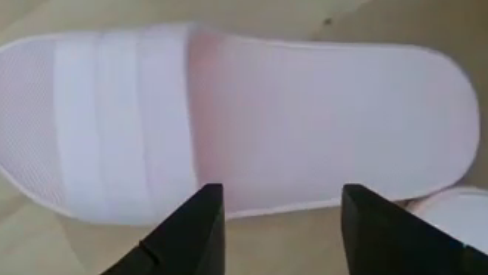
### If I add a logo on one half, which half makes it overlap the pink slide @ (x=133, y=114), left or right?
left

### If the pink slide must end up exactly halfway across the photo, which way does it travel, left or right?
right

